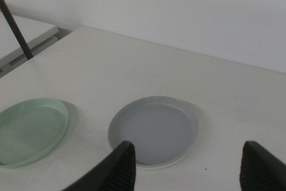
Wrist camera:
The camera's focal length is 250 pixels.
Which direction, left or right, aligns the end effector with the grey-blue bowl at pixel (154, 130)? Left
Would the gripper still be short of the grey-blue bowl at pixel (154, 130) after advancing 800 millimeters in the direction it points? No
